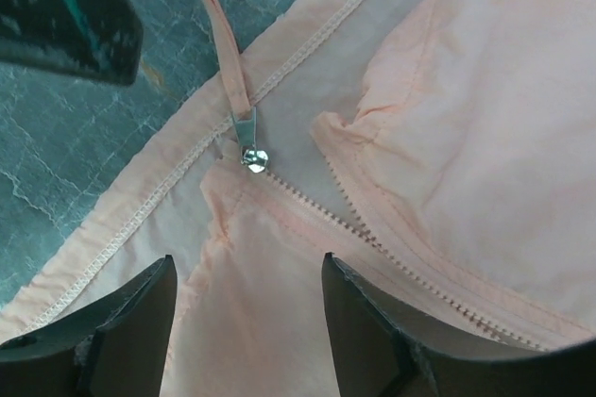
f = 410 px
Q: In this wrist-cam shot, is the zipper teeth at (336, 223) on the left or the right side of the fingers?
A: right
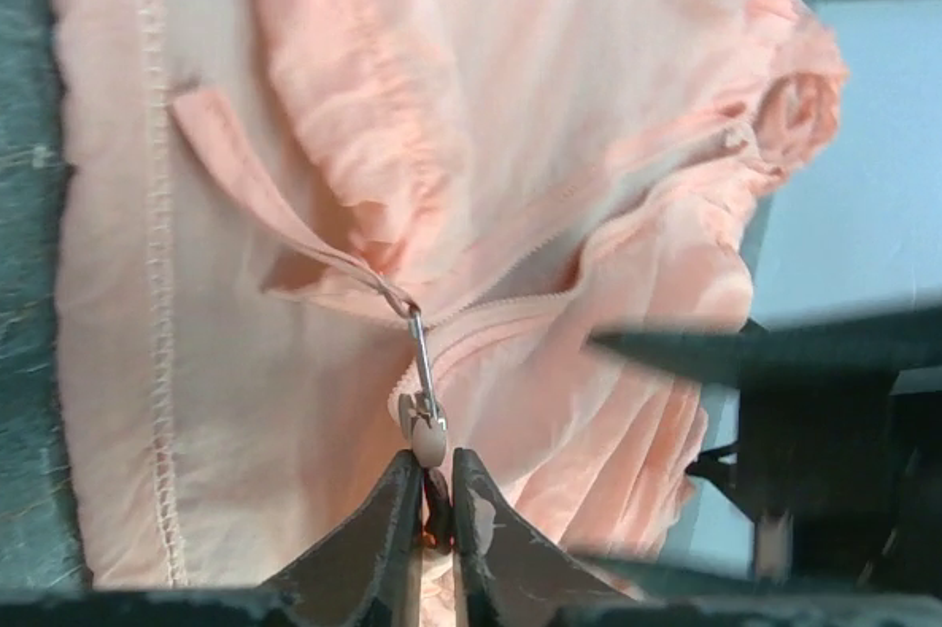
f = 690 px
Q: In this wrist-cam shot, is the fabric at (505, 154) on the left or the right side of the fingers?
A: right
